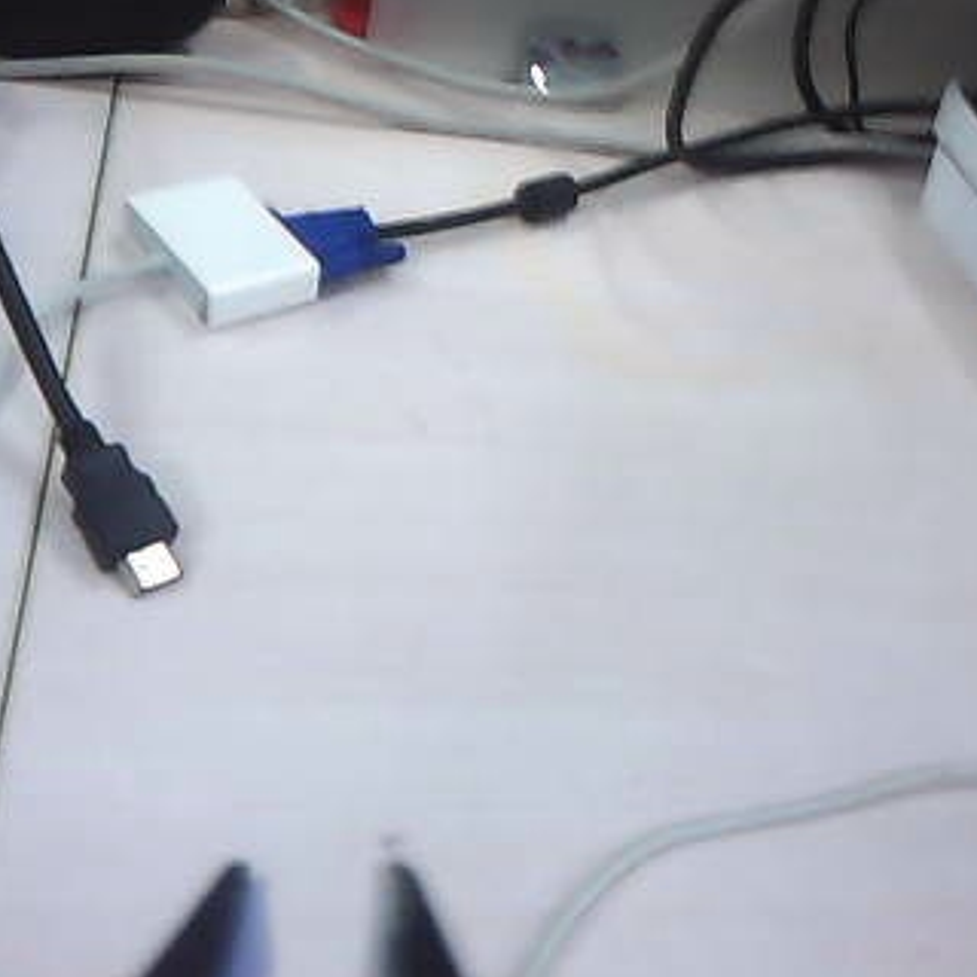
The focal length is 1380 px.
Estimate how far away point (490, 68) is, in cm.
60.6
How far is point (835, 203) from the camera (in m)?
0.57
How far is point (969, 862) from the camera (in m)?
0.32
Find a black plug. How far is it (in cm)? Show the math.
Location: (126, 520)
Endpoints: (80, 432), (158, 588)
Apparent size = √((158 − 80)² + (588 − 432)²) = 174 px
Actual size ≈ 4.6 cm
Depth = focal length × actual size ÷ apparent size = 1380 × 4.6 ÷ 174 = 36.5 cm
